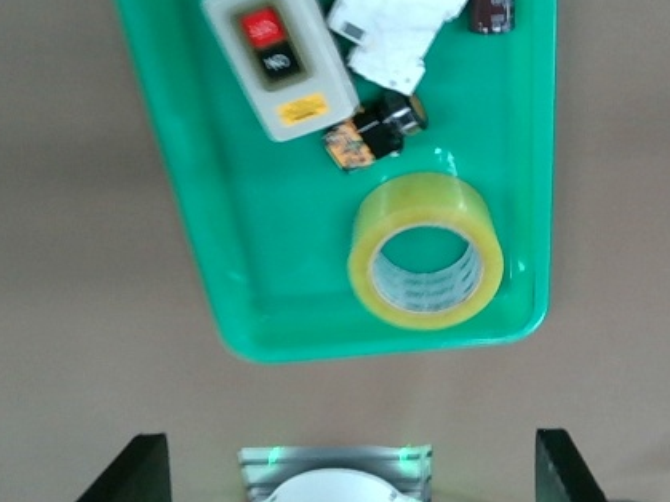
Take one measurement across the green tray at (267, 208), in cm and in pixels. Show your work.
True size ≈ 26.4 cm
Edges: (162, 151), (554, 114)
Size in pixels = √((554 - 162)² + (151 - 114)²) = 394 px
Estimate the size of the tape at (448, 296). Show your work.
True size ≈ 11.9 cm
Edges: (426, 173), (426, 328)
Size in pixels = 328 - 173 = 155 px
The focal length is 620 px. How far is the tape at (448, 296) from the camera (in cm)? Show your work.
Distance from the camera = focal length × true size / size in pixels = 620 × 11.9 / 155 = 47.6 cm
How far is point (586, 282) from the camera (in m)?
0.52
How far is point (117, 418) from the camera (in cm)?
58.7
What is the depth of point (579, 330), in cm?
54.4
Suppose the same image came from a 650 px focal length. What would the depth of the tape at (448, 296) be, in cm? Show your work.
Distance from the camera = focal length × true size / size in pixels = 650 × 11.9 / 155 = 49.9 cm
